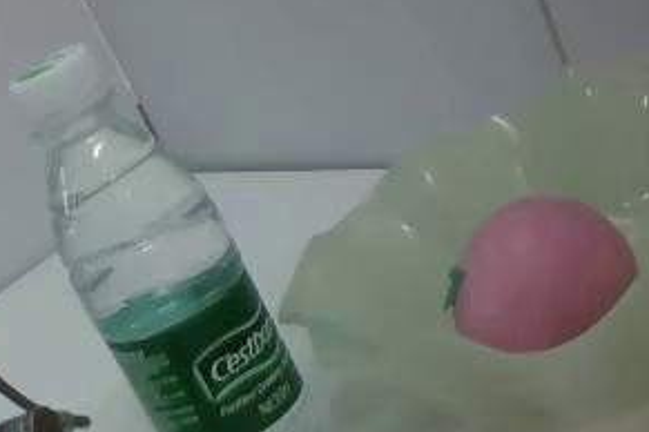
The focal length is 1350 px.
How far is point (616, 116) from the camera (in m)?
0.548
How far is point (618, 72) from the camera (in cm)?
54.9
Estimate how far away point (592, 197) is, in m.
0.559
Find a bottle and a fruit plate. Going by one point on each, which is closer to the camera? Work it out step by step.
Bottle: at (175, 315), depth ≈ 47.8 cm
Fruit plate: at (386, 306), depth ≈ 53.4 cm
Compare the depths: 47.8 < 53.4
Closer: bottle
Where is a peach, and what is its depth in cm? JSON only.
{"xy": [543, 275], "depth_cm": 45.2}
